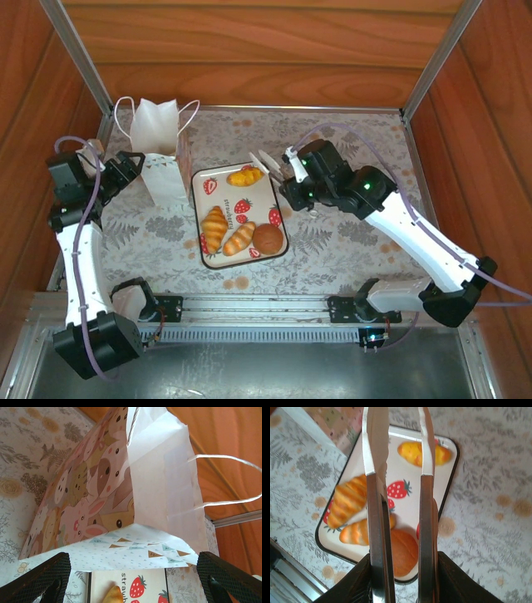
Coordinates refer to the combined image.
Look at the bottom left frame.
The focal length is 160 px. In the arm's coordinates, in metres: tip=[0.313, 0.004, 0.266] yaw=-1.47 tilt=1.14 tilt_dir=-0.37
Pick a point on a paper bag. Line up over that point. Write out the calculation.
Paper bag: pixel (155, 468)
Going straight down, the gripper lands at: (24, 577)
Offset right in the picture ~ 0.103 m
Offset up in the picture ~ 0.162 m
Picture right, in the arm's axes = (cos(yaw), sin(yaw)) = (cos(-1.47), sin(-1.47)) = (0.101, -0.995)
Picture up, in the arm's axes = (-sin(yaw), cos(yaw)) = (0.995, 0.101)
Move = offset right * picture right + offset up * picture up = 0.103 * (0.101, -0.995) + 0.162 * (0.995, 0.101) = (0.172, -0.086) m
Target = tip + move = (0.313, 0.004) + (0.172, -0.086) = (0.485, -0.082) m
Length of the move = sqrt(0.172**2 + (-0.086)**2) = 0.192 m
Lined up before the move (within 0.02 m)? 0.192 >= 0.02, so no
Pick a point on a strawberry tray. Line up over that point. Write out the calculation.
Strawberry tray: pixel (138, 586)
Going straight down, the gripper lands at: (24, 577)
Offset right in the picture ~ 0.268 m
Offset up in the picture ~ -0.012 m
Picture right, in the arm's axes = (cos(yaw), sin(yaw)) = (cos(-1.47), sin(-1.47)) = (0.101, -0.995)
Picture up, in the arm's axes = (-sin(yaw), cos(yaw)) = (0.995, 0.101)
Move = offset right * picture right + offset up * picture up = 0.268 * (0.101, -0.995) + (-0.012) * (0.995, 0.101) = (0.015, -0.268) m
Target = tip + move = (0.313, 0.004) + (0.015, -0.268) = (0.328, -0.264) m
Length of the move = sqrt(0.015**2 + (-0.268)**2) = 0.268 m
Lined up before the move (within 0.02 m)? 0.268 >= 0.02, so no
